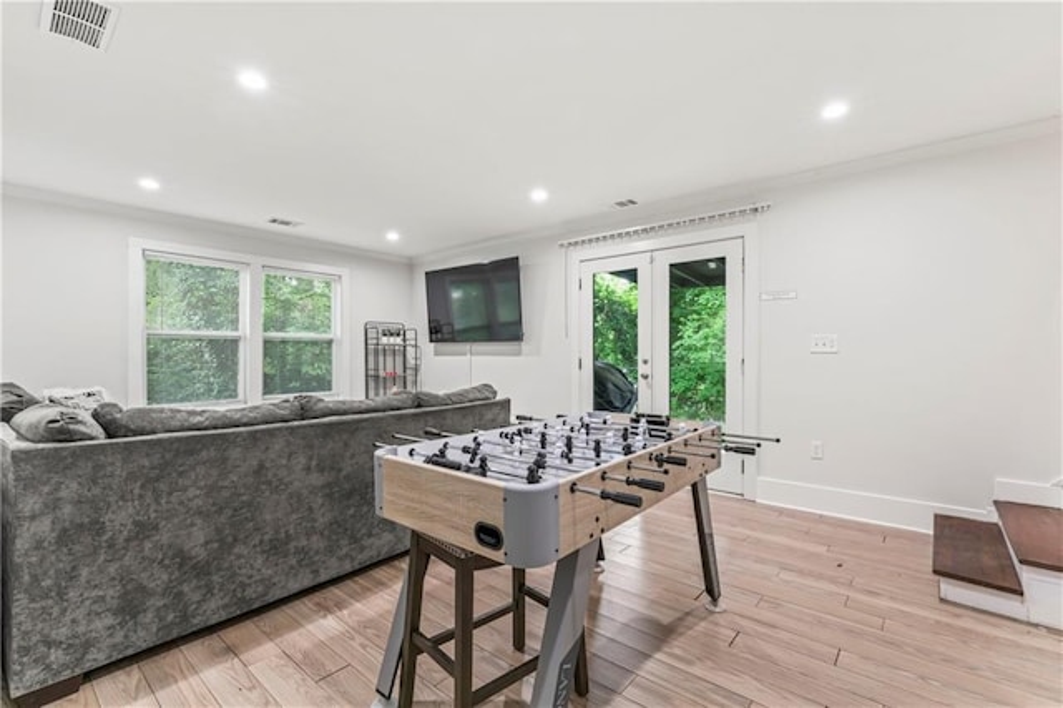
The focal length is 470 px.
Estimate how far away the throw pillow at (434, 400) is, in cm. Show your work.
Endpoints: (416, 400), (448, 399)
Real size ≈ 18.9 cm
Apparent size = √((448 - 416)² + (400 - 399)²) = 32 px
Depth = focal length · real size / apparent size = 470 · 18.9 / 32 = 277.6 cm
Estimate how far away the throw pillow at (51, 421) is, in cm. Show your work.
Endpoints: (8, 426), (98, 423)
Real size ≈ 30.9 cm
Apparent size = √((98 - 8)² + (426 - 423)²) = 90 px
Depth = focal length · real size / apparent size = 470 · 30.9 / 90 = 161.4 cm
